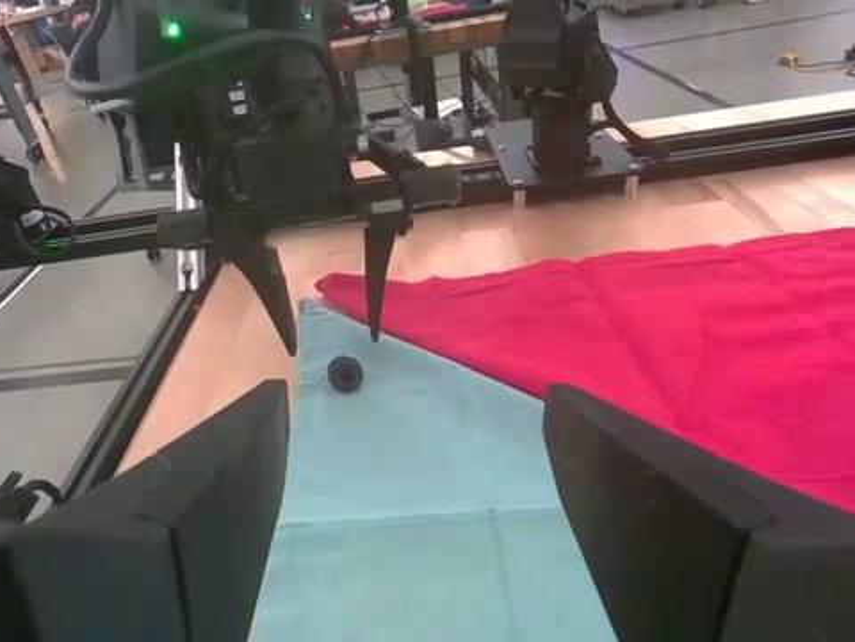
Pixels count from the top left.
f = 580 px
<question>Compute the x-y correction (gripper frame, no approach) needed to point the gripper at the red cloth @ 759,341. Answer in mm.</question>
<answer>Right by 226 mm and down by 80 mm.</answer>
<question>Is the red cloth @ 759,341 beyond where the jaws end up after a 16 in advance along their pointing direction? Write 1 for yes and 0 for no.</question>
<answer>0</answer>
